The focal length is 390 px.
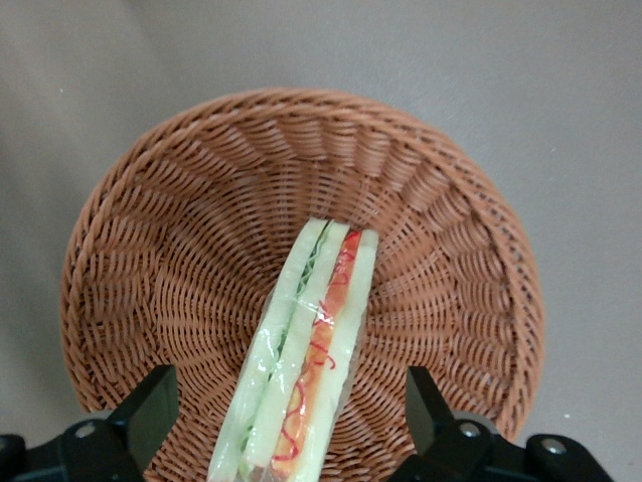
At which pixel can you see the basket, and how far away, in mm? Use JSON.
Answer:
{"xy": [170, 272], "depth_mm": 276}

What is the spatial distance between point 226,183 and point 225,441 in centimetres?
16.0

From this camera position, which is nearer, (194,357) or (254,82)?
(254,82)

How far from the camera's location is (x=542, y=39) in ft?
0.802

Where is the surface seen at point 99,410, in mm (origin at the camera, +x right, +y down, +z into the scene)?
(-145, 110, 252)

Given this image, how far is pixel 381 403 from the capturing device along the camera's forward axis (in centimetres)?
28.1

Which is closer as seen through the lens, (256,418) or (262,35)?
(256,418)

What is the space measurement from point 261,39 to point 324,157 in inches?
3.50

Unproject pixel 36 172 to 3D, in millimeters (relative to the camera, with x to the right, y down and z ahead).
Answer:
(-206, -50, 283)

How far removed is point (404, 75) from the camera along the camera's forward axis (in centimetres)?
25.4

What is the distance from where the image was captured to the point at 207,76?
26.3 centimetres

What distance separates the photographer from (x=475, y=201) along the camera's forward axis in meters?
0.210

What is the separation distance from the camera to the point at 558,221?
26.1 cm

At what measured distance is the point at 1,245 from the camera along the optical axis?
29.5 centimetres

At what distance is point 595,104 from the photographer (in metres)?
0.248

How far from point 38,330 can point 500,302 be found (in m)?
0.338

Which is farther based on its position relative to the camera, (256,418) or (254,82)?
(254,82)

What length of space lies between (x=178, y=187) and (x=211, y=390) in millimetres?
150
